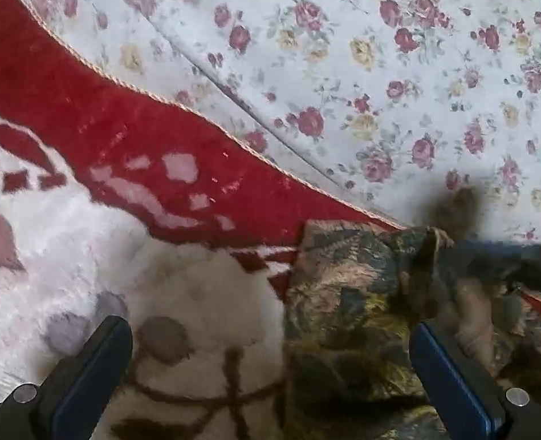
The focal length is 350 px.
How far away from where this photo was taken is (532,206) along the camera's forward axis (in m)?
0.323

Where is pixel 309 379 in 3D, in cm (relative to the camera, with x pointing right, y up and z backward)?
(1.9, -7.6, -15.5)

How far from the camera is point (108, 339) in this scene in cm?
8.9

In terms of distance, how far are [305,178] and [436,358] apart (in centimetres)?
24.9

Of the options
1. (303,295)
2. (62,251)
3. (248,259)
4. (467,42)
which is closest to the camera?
(62,251)

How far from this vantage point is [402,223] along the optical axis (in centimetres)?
33.9

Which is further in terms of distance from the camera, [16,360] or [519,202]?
[519,202]

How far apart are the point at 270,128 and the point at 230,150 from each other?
0.137 feet

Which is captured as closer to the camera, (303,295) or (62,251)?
(62,251)

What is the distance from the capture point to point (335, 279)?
19.5 centimetres

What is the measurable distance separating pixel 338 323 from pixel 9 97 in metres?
0.294

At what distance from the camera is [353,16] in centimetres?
27.0

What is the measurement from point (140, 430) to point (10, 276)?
10.5 centimetres

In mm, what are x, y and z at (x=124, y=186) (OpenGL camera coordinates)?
(-92, 22, -207)

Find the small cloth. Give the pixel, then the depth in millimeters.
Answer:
[349,369], 159 millimeters

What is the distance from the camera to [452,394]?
0.243ft

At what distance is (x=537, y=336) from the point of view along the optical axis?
30.2cm

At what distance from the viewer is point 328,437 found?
126 mm
